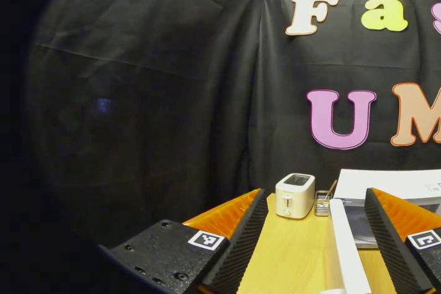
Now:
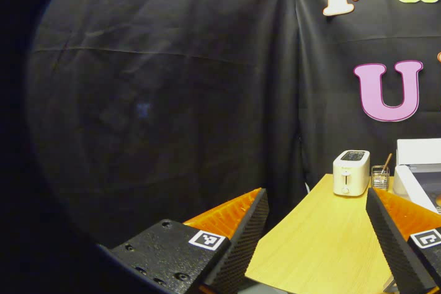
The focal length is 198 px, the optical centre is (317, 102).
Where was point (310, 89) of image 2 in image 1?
[260, 108]
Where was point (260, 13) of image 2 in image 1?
[222, 26]
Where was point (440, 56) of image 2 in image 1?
[395, 88]
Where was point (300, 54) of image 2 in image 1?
[256, 71]
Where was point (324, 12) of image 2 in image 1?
[286, 30]
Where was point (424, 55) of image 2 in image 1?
[379, 86]
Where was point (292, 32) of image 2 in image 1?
[251, 48]
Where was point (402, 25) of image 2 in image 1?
[362, 53]
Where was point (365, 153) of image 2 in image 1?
[309, 178]
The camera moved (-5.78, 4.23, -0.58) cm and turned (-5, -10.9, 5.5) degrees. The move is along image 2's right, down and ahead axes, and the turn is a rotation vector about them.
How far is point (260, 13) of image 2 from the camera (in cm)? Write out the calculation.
In image 1: (222, 26)
Lens distortion: too large to triangulate
Estimated depth ≈ 79.7 cm
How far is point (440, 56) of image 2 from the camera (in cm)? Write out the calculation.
In image 1: (395, 88)
Lens distortion: too large to triangulate
Estimated depth ≈ 71.7 cm
